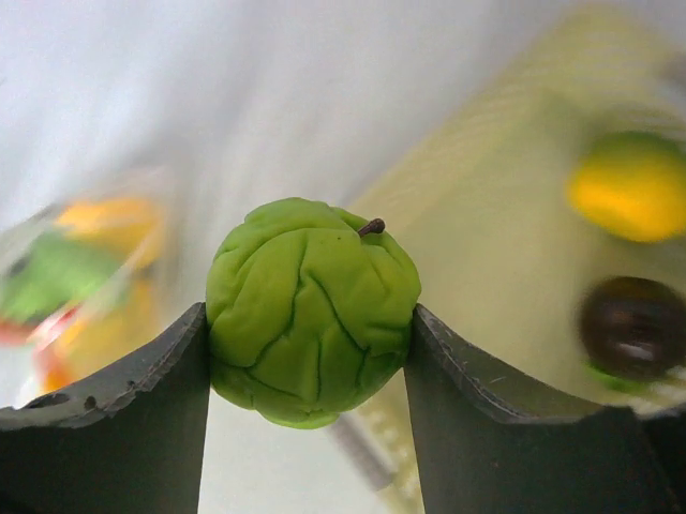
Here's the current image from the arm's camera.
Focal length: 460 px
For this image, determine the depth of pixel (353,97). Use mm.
411

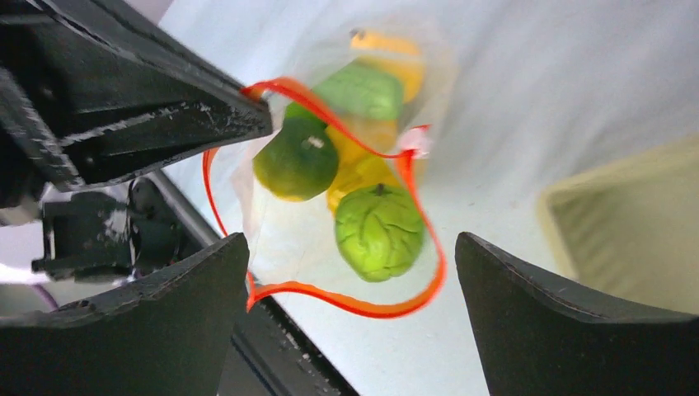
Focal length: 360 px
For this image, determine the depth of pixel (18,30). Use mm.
106

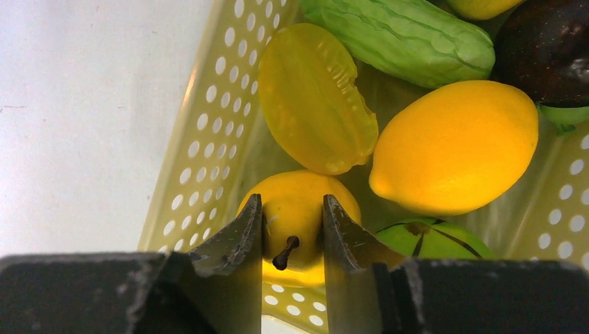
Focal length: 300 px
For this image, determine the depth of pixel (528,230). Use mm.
182

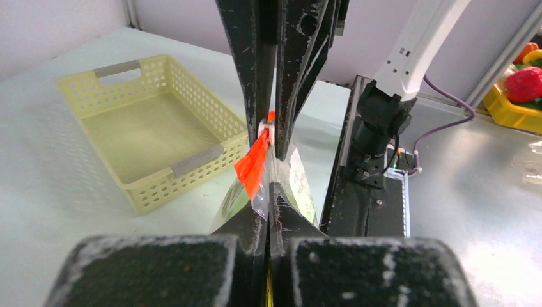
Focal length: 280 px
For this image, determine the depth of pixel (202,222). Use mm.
403

